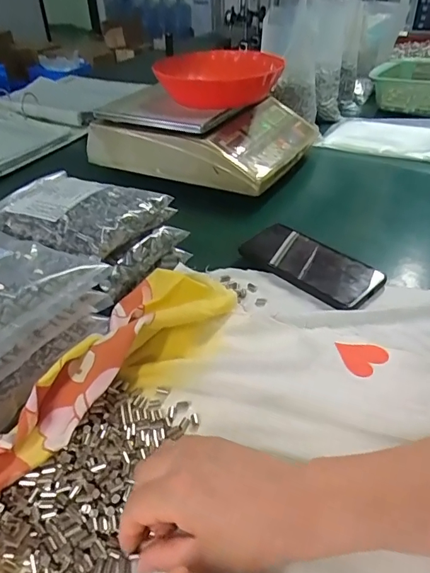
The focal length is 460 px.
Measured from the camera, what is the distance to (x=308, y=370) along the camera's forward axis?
408 mm

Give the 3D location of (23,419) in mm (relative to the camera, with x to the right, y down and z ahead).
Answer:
(-140, 98, 334)

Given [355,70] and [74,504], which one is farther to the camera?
[355,70]

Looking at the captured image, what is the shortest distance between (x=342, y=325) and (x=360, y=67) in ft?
2.802

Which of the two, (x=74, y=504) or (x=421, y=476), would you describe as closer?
(x=421, y=476)

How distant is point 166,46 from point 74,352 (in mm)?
1561

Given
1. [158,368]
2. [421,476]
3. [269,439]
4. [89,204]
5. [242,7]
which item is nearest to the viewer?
[421,476]

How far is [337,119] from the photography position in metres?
0.959

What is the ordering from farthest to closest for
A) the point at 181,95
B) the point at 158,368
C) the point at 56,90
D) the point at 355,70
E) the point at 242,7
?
1. the point at 242,7
2. the point at 56,90
3. the point at 355,70
4. the point at 181,95
5. the point at 158,368

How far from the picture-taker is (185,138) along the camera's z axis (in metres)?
0.666

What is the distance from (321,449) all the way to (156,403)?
139 mm

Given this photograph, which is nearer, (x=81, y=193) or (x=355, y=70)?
(x=81, y=193)

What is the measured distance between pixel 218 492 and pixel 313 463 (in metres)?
0.062

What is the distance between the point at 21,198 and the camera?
49.1cm

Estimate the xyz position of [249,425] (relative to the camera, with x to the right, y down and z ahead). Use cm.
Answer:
(2.8, 11.2, 36.9)

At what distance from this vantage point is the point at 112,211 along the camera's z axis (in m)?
0.474

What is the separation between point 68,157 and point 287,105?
0.430m

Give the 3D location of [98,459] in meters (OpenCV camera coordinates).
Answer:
(-0.085, 0.127, 0.334)

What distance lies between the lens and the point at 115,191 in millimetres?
499

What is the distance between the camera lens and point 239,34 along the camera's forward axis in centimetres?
145.2

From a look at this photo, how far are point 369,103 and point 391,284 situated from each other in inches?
30.39

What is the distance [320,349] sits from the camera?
1.400 ft

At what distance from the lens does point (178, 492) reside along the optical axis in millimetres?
256
